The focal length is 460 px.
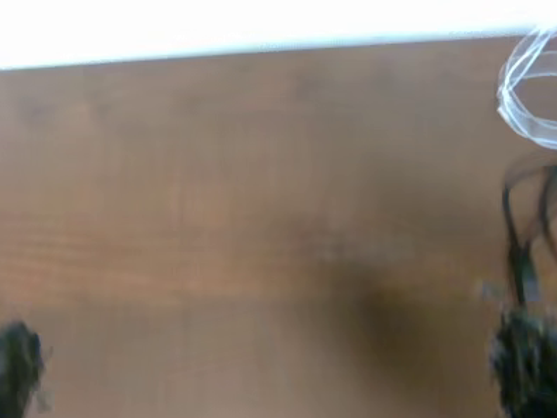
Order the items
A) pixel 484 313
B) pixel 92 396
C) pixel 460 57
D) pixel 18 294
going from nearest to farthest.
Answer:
pixel 92 396 → pixel 484 313 → pixel 18 294 → pixel 460 57

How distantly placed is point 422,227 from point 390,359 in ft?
0.41

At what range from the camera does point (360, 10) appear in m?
0.54

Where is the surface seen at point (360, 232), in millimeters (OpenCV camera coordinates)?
(72, 21, 411)

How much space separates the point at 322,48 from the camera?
572 millimetres

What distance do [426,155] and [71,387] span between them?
37.7 cm

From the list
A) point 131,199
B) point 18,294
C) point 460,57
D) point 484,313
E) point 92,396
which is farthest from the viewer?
point 460,57

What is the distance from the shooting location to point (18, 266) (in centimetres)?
40.8

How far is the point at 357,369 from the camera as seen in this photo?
34.2 cm

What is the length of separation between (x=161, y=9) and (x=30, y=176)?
249 mm

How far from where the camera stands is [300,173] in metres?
0.46

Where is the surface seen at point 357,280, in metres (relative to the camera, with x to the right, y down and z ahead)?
(0.065, 0.059, 0.383)

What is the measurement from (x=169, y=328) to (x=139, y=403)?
0.06m

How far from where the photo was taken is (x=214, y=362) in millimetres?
350

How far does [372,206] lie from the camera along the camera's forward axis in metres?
0.43

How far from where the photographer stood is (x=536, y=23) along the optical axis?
0.56 meters

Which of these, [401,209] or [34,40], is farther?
[34,40]

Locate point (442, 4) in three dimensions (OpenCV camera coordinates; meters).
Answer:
(0.192, -0.240, 0.536)

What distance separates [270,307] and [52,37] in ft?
1.50

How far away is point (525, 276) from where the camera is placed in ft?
1.24

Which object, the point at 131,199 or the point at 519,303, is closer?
the point at 519,303

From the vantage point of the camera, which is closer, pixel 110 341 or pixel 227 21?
pixel 110 341

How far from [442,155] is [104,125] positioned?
0.37 meters
